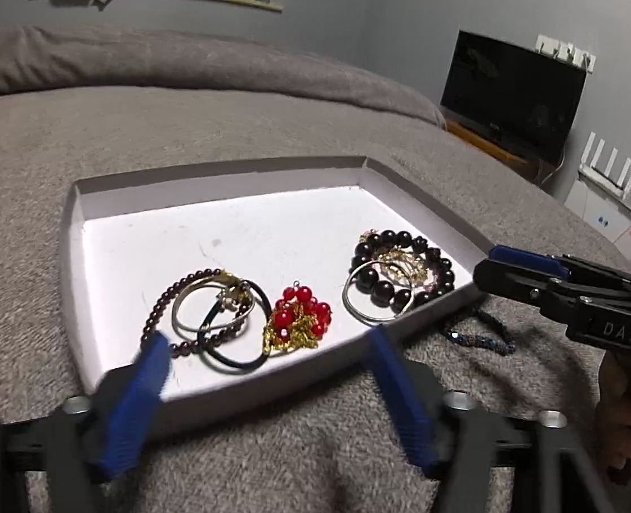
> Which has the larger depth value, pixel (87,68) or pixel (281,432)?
pixel (87,68)
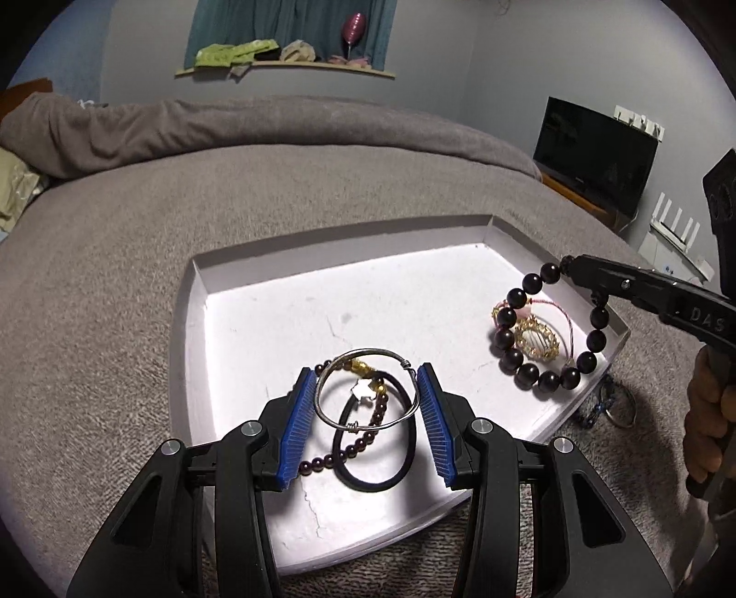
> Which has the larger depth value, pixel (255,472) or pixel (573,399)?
pixel (573,399)
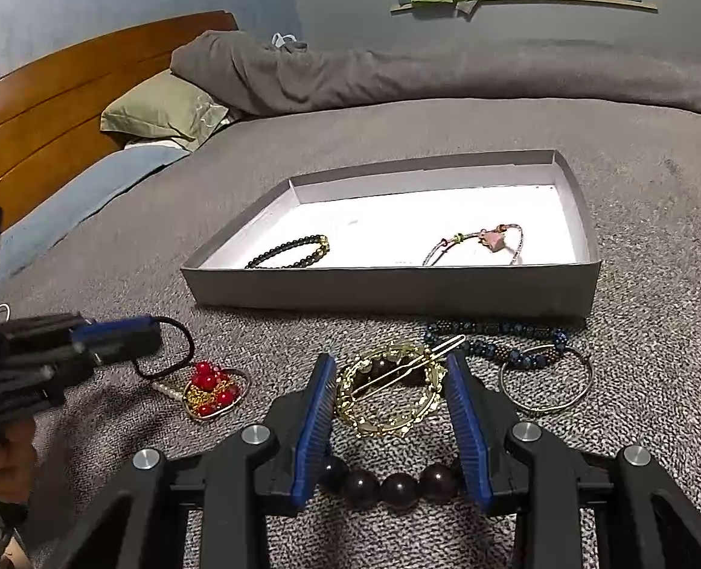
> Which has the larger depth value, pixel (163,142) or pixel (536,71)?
pixel (163,142)
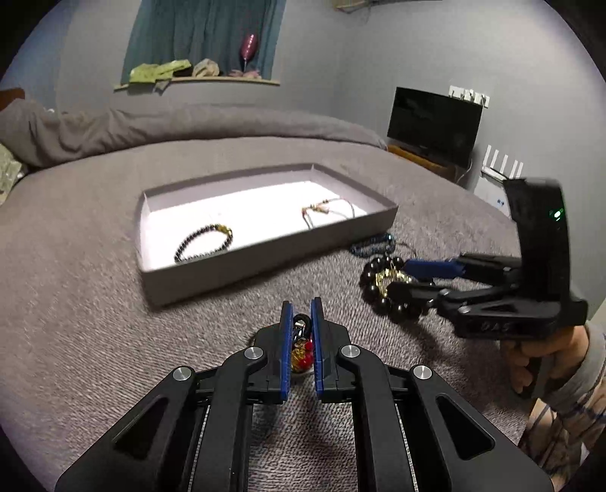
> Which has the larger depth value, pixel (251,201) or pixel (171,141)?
pixel (171,141)
